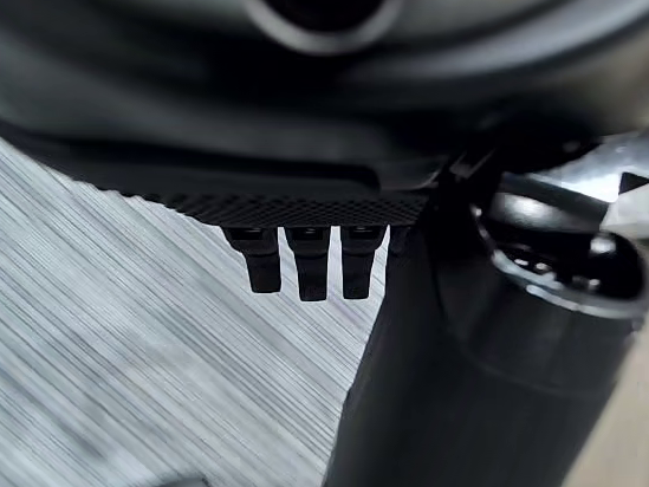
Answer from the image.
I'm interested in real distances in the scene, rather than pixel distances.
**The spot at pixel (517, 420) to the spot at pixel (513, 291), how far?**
27 millimetres.

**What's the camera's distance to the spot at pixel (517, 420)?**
65 millimetres.

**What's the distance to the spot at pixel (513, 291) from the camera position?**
58 millimetres.

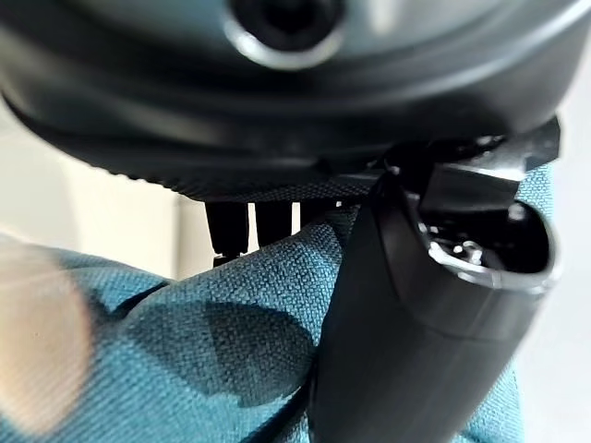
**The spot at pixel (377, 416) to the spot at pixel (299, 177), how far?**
71 millimetres.

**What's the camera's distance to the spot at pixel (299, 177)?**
75 millimetres.

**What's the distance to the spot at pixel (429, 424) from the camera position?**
78 millimetres.

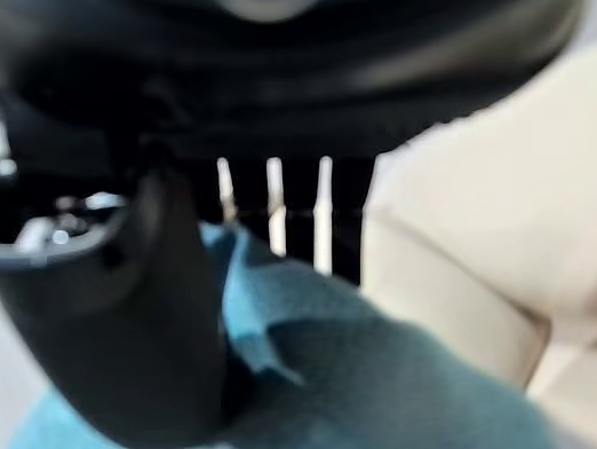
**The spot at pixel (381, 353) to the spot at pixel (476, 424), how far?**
30 millimetres.

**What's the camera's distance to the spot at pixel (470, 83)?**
57 millimetres.

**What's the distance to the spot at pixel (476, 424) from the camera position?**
94 millimetres.

